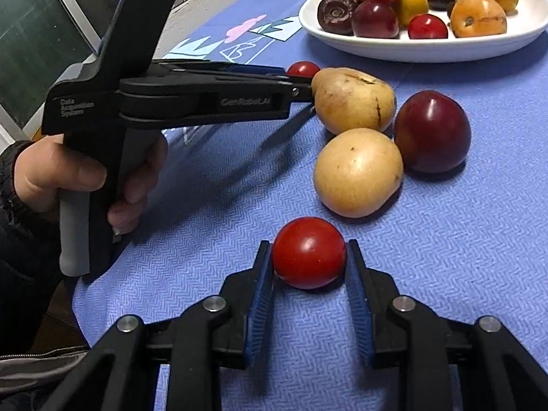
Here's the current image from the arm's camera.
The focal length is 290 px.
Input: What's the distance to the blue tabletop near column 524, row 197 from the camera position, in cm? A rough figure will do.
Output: ~11 cm.
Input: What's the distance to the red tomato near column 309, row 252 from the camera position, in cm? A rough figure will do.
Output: ~11 cm.
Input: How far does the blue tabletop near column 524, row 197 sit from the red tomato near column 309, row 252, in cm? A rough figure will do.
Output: ~11 cm.
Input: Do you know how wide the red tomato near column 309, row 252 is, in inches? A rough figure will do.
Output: ~1 in.
